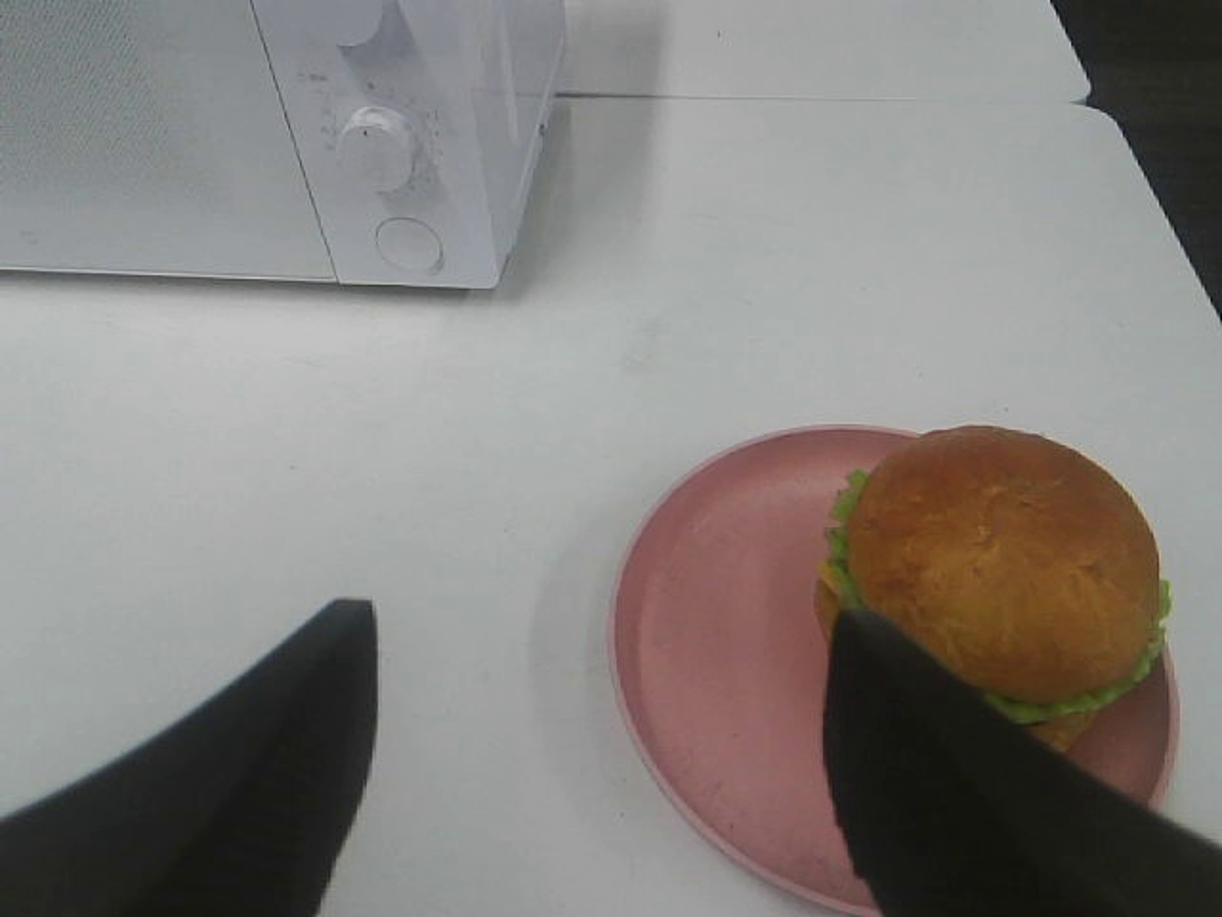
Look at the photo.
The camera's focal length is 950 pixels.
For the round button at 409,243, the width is 3.4cm.
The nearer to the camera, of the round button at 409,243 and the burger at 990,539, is the burger.
